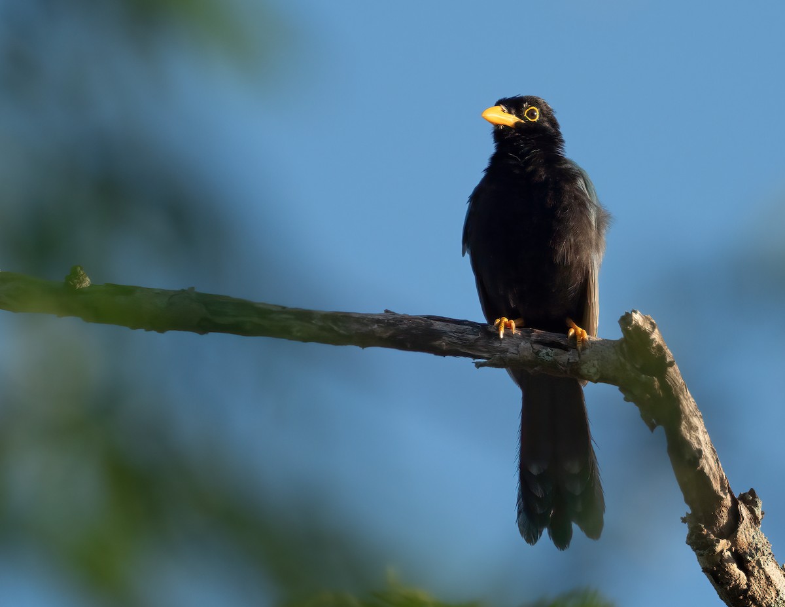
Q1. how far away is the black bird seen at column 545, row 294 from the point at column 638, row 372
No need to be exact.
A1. 18 cm

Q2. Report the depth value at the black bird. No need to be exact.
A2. 79 cm

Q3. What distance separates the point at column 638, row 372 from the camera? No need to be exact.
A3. 61 cm

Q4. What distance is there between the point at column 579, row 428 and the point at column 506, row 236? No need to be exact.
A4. 13 cm

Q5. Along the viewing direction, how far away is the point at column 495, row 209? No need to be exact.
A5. 79 cm

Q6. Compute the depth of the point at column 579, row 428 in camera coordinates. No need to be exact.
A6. 75 cm

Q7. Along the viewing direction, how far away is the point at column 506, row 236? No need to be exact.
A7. 78 cm

